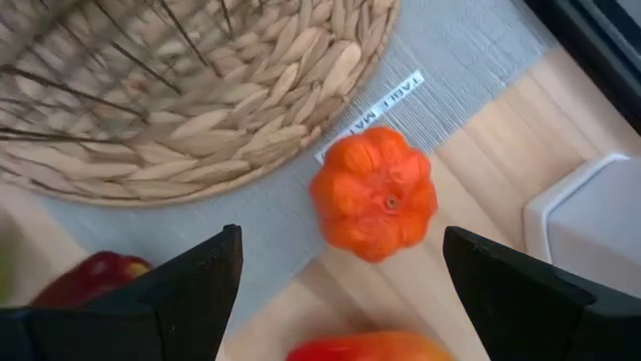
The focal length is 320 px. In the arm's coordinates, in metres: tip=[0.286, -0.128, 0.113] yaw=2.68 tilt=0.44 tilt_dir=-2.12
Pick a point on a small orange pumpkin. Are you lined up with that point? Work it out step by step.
Small orange pumpkin: pixel (373, 193)
Going straight down, the gripper lands at: (330, 226)
Offset right in the picture ~ 0.022 m
Offset up in the picture ~ 0.019 m
Picture right, in the arm's axes = (cos(yaw), sin(yaw)) = (cos(2.68), sin(2.68)) = (-0.895, 0.445)
Picture up, in the arm's axes = (-sin(yaw), cos(yaw)) = (-0.445, -0.895)
Move = offset right * picture right + offset up * picture up = 0.022 * (-0.895, 0.445) + 0.019 * (-0.445, -0.895) = (-0.028, -0.007) m
Target = tip + move = (0.286, -0.128) + (-0.028, -0.007) = (0.258, -0.135) m
Distance to move = sqrt((-0.028)**2 + (-0.007)**2) = 0.029 m
Lined up (within 0.02 m)? 0.029 >= 0.02, so no
